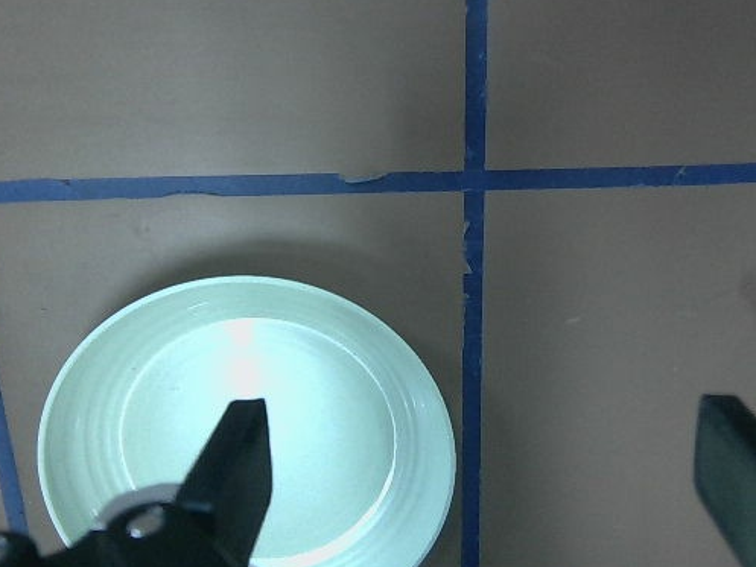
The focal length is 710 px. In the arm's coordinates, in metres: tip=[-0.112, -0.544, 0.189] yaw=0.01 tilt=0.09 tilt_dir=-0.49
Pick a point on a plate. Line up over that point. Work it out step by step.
Plate: pixel (362, 443)
Going straight down, the gripper lands at: (430, 228)
Offset right in the image ≈ -0.038 m
Offset up in the image ≈ -0.110 m
Image right, in the arm's axes = (cos(yaw), sin(yaw)) = (cos(0.01), sin(0.01)) = (1.000, 0.010)
Image up, in the arm's axes = (-sin(yaw), cos(yaw)) = (-0.010, 1.000)
Move = offset right * image right + offset up * image up = -0.038 * (1.000, 0.010) + (-0.110) * (-0.010, 1.000) = (-0.037, -0.110) m
Goal = tip + move = (-0.112, -0.544) + (-0.037, -0.110) = (-0.149, -0.654) m
Distance to move = sqrt((-0.037)^2 + (-0.110)^2) = 0.116 m
Lined up before the move (within 0.02 m)? 0.116 >= 0.02, so no
